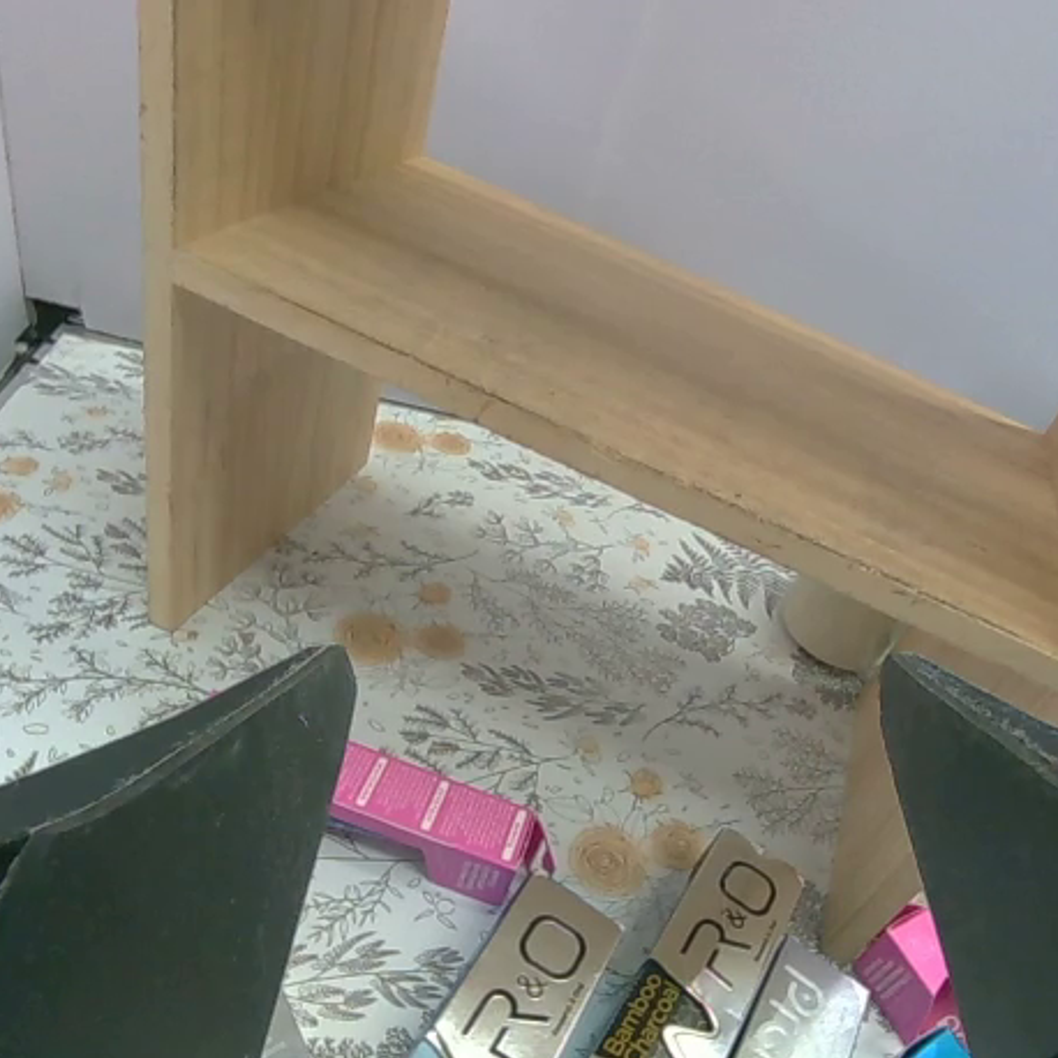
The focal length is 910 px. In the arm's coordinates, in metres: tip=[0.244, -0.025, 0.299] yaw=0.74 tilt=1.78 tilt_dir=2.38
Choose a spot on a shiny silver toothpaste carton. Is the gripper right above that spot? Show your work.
Shiny silver toothpaste carton: at (664, 1052)
Going straight down, the gripper lands: below the image
Error right in the image ≈ 0.098 m
Error up in the image ≈ 0.053 m
Image right, in the arm's axes = (cos(yaw), sin(yaw)) = (cos(0.74), sin(0.74)) = (0.738, 0.674)
Image up, in the arm's axes = (-sin(yaw), cos(yaw)) = (-0.674, 0.738)
Move = error right × image right + error up × image up = 0.098 × (0.738, 0.674) + 0.053 × (-0.674, 0.738) = (0.037, 0.105) m
Target = tip + move = (0.244, -0.025) + (0.037, 0.105) = (0.281, 0.080) m
Length of the move = √(0.037² + 0.105²) = 0.111 m
Lined up (within 0.02 m)? 0.111 ≥ 0.02, so no
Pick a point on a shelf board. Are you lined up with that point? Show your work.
Shelf board: at (555, 336)
Going straight down, the gripper lands: below the image
Error right in the image ≈ -0.010 m
Error up in the image ≈ 0.253 m
Image right, in the arm's axes = (cos(yaw), sin(yaw)) = (cos(0.74), sin(0.74)) = (0.738, 0.674)
Image up, in the arm's axes = (-sin(yaw), cos(yaw)) = (-0.674, 0.738)
Move = error right × image right + error up × image up = -0.010 × (0.738, 0.674) + 0.253 × (-0.674, 0.738) = (-0.178, 0.180) m
Target = tip + move = (0.244, -0.025) + (-0.178, 0.180) = (0.066, 0.155) m
Length of the move = √((-0.178)² + 0.180²) = 0.253 m
Lined up (within 0.02 m)? 0.253 ≥ 0.02, so no
